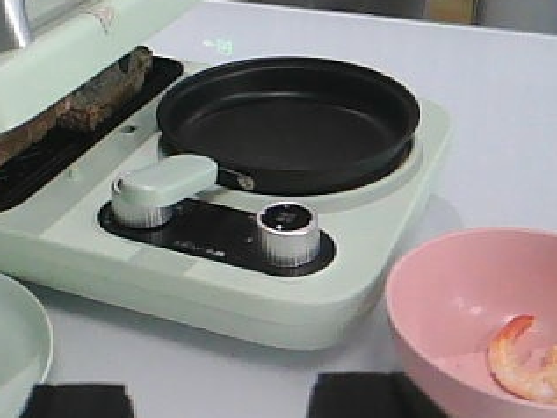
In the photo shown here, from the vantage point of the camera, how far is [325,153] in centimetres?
54.2

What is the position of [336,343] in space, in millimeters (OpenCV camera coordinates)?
(29, 67, 439)

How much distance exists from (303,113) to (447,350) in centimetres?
20.7

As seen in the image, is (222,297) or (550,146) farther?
(550,146)

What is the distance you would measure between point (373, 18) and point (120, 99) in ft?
1.324

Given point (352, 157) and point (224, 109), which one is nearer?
point (352, 157)

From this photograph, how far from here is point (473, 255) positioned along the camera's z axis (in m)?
0.463

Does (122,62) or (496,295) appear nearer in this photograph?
(496,295)

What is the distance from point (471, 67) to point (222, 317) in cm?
46.1

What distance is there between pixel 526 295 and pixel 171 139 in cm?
21.8

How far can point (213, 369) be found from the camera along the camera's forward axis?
454 millimetres

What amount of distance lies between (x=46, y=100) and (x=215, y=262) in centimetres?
12.9

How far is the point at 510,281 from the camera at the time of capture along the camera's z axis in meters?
0.468

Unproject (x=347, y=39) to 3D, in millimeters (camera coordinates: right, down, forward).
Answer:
(67, -168, 869)

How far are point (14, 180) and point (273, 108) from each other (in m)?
0.189

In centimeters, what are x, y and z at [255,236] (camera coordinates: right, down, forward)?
(-1.2, 1.4, 45.2)

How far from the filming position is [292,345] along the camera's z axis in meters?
0.431

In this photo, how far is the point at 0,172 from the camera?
19.64 inches

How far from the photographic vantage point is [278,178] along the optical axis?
483 mm

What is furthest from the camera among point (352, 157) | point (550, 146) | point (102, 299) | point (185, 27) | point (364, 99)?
point (185, 27)

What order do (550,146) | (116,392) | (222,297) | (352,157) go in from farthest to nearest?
(550,146), (352,157), (222,297), (116,392)

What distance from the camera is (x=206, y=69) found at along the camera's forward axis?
651 mm

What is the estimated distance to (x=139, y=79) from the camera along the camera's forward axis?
62.0 cm
